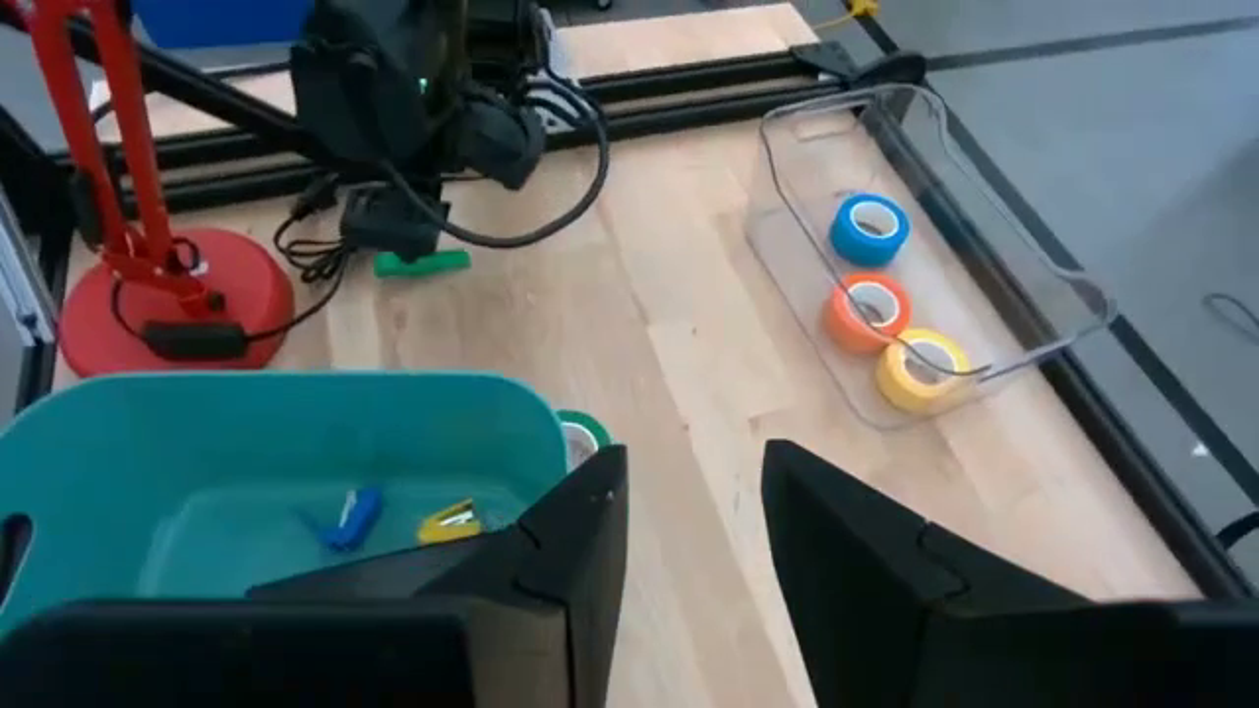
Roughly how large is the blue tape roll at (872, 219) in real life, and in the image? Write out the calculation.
Actual size ≈ 5.7 cm
Opposite edges: (838, 215), (899, 245)
Size in the image = √((899 − 838)² + (245 − 215)²) = 68 px
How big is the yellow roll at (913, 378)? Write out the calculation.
Actual size ≈ 6.8 cm
Opposite edges: (890, 402), (951, 341)
Size in the image = √((951 − 890)² + (402 − 341)²) = 86 px
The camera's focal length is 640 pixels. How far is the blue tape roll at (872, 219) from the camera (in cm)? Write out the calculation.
Depth = focal length × actual size ÷ size in the image = 640 × 5.7 ÷ 68 = 53.6 cm
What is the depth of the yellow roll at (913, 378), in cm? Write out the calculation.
Depth = focal length × actual size ÷ size in the image = 640 × 6.8 ÷ 86 = 50.6 cm
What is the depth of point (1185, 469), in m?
1.431
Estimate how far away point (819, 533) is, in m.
0.080
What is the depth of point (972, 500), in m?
0.453
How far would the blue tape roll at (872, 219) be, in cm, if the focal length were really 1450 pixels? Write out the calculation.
Depth = focal length × actual size ÷ size in the image = 1450 × 5.7 ÷ 68 = 121.5 cm
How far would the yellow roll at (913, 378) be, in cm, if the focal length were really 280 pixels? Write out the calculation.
Depth = focal length × actual size ÷ size in the image = 280 × 6.8 ÷ 86 = 22.1 cm
